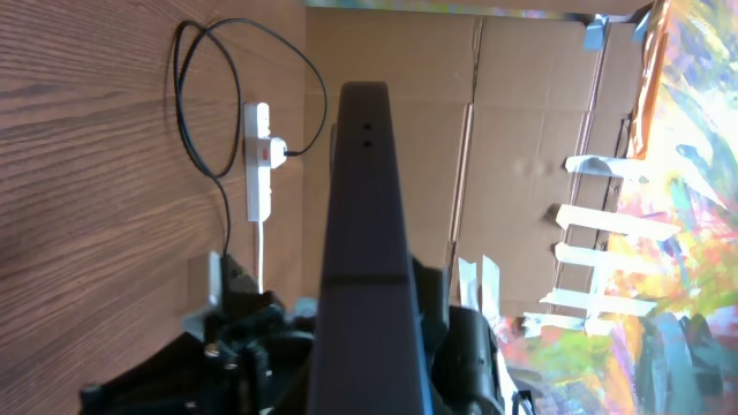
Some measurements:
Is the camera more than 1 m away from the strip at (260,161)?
no
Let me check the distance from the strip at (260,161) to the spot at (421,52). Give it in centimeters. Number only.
55.0
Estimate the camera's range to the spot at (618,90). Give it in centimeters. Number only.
93.2
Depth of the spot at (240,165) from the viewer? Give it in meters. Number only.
0.619
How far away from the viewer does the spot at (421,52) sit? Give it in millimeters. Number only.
949
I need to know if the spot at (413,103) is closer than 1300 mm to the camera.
yes
